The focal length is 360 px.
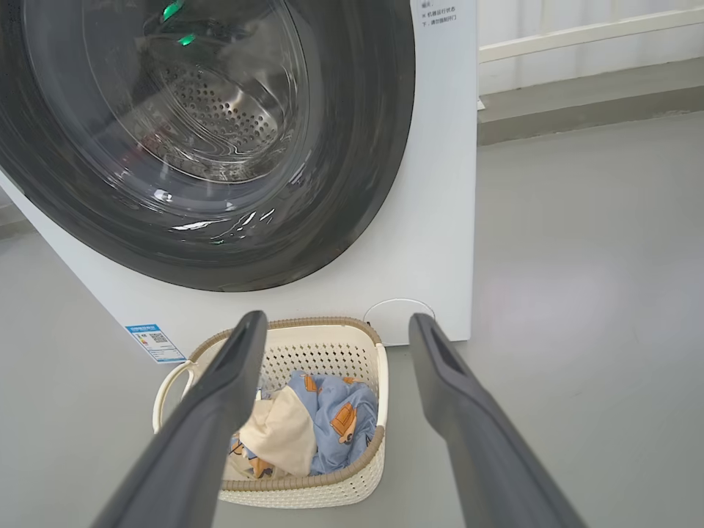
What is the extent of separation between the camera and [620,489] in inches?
16.18

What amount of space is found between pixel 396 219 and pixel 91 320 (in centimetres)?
83.6

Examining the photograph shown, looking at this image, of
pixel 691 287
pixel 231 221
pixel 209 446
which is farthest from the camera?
pixel 691 287

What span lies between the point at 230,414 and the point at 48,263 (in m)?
1.476

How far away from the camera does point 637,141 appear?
977 millimetres

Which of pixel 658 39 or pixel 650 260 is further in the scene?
pixel 658 39

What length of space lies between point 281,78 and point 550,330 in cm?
52.9

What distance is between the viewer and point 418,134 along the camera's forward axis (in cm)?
37.5

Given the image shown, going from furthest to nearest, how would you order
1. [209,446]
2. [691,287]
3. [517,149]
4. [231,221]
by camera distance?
[517,149] → [691,287] → [231,221] → [209,446]

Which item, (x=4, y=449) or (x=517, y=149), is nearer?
(x=4, y=449)

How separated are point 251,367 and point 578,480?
1.610 ft

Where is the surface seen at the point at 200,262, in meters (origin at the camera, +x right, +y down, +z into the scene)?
(-0.190, -0.002, 0.451)

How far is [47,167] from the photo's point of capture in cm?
39.1

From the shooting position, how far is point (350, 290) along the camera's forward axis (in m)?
0.519

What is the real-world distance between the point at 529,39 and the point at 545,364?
100.6cm

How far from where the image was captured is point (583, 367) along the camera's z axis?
533 mm

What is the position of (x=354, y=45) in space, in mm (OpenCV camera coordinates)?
(3, -177, 295)

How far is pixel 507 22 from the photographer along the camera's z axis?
3.560 feet

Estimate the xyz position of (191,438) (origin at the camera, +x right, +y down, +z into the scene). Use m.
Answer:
(-0.029, 0.032, 0.064)

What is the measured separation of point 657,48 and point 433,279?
131.1 cm

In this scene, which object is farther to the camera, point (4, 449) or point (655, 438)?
point (4, 449)

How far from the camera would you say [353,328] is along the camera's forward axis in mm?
506

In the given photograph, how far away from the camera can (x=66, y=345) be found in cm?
80.2
